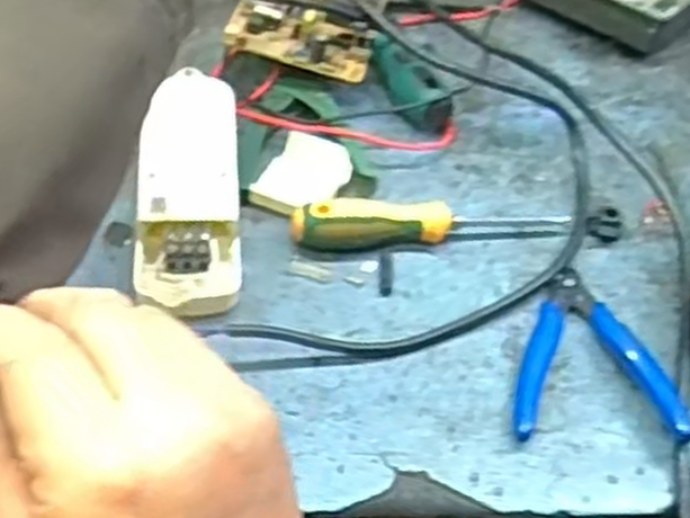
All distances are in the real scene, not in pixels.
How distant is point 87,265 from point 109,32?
231 mm

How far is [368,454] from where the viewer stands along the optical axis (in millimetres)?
466

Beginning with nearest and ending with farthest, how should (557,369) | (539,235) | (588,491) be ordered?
(588,491) → (557,369) → (539,235)

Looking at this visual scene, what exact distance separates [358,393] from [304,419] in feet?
0.12

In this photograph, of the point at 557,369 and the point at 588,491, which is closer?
the point at 588,491

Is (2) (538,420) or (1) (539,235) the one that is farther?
(1) (539,235)

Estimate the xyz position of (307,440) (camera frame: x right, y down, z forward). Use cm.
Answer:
(-2.1, 9.4, 46.5)

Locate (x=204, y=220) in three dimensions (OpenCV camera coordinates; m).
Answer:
(-0.084, -0.022, 0.525)

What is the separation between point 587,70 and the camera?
0.70 meters

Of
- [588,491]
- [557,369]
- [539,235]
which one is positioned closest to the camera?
[588,491]

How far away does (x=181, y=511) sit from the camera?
212 mm

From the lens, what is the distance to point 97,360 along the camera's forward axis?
235 mm

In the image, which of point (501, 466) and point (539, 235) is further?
point (539, 235)

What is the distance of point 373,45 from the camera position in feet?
2.14

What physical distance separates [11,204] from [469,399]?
297mm

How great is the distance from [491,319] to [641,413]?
0.295 ft

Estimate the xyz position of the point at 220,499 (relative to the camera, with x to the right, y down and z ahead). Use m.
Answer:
(-0.032, 0.060, 0.222)

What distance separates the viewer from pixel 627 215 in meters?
0.60

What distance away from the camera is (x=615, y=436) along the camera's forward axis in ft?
1.62

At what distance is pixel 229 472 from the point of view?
0.23 meters

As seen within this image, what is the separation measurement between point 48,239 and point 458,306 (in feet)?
0.96

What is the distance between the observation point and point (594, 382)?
51.6cm

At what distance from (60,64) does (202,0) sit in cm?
40.8
